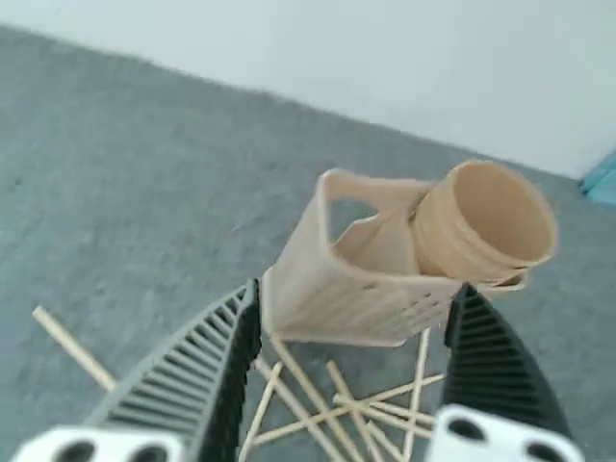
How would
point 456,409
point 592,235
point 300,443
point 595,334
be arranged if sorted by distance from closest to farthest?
1. point 456,409
2. point 300,443
3. point 595,334
4. point 592,235

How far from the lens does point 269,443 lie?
0.336 m

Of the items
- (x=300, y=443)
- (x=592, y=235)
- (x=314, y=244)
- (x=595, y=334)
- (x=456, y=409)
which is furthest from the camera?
(x=592, y=235)

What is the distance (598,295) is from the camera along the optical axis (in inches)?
21.08

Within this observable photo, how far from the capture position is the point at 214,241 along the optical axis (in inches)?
16.36

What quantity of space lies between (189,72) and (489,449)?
0.530m

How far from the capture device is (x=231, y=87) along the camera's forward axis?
0.533 meters

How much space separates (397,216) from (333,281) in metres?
0.094

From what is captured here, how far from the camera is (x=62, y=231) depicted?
377mm

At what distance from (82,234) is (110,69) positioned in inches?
8.42

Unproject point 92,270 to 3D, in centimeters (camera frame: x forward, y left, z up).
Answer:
(36.6, 18.0, -3.2)

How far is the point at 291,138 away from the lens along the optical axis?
1.708ft

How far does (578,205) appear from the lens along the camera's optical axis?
2.041 ft

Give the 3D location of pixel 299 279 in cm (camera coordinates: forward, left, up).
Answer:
(30.0, 0.5, -3.3)

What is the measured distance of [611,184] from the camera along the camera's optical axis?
63.2 cm

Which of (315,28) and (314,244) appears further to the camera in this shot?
(315,28)

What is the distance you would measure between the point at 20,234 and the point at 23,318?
0.076 meters

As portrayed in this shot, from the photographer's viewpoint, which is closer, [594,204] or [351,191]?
[351,191]

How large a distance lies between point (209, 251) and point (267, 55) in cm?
24.3

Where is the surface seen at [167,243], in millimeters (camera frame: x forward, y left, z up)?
(399, 128, -10)

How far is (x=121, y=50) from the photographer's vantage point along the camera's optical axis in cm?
49.7

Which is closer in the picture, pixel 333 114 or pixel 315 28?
pixel 315 28

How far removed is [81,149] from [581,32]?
1.769 ft
